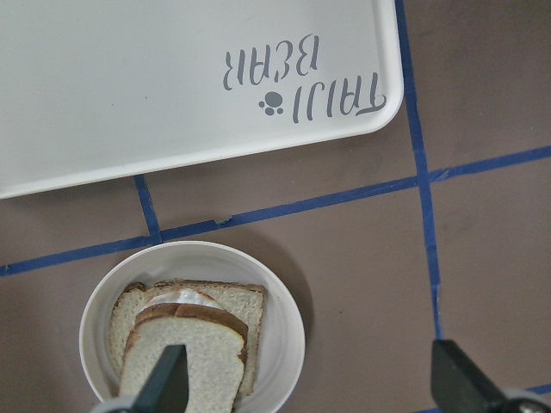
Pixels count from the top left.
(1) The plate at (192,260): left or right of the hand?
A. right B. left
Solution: B. left
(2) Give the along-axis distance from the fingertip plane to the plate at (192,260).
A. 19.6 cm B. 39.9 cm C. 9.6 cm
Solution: A. 19.6 cm
